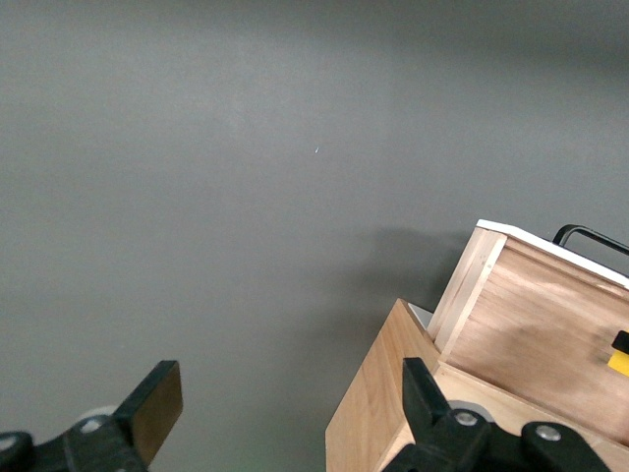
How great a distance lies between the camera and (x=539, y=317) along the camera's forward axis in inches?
17.98

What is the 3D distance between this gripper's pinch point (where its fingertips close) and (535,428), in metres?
0.094

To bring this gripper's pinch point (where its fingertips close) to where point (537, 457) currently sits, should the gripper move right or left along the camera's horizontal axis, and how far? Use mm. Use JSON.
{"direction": "right", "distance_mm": 63}

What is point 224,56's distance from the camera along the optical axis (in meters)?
0.523

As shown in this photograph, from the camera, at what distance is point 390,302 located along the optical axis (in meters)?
0.586

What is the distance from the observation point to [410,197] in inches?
21.92

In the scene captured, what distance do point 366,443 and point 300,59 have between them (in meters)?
0.505

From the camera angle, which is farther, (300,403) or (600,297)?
(300,403)

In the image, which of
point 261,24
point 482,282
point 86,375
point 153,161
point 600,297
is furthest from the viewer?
point 86,375

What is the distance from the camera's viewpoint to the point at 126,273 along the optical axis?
57.9 cm

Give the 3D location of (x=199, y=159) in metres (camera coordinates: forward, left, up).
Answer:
(0.548, 0.171, 0.116)

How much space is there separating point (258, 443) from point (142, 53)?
62.5 centimetres

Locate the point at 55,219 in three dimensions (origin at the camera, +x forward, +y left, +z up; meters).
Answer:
(0.564, 0.392, 0.031)

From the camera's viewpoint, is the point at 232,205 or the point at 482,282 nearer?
the point at 482,282

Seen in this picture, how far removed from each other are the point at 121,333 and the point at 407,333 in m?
0.439

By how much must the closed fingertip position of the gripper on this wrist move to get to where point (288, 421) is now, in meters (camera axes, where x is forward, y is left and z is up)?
(0.459, 0.038, -0.235)

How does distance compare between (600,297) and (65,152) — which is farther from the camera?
(65,152)

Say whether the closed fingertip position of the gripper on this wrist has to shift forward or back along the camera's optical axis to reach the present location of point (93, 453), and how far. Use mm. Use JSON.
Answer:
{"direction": "back", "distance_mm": 72}

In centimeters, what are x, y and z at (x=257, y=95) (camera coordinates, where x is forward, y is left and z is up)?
(53.2, 8.5, 20.2)

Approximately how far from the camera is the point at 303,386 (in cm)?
61.2

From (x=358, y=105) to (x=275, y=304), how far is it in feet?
1.038

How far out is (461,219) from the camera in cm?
56.3

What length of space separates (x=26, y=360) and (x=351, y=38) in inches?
27.60

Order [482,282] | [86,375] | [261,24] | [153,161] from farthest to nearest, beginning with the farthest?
1. [86,375]
2. [153,161]
3. [261,24]
4. [482,282]

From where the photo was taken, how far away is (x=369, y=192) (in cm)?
55.6

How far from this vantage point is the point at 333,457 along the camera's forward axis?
0.535 metres

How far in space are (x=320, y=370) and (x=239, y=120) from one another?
1.312 feet
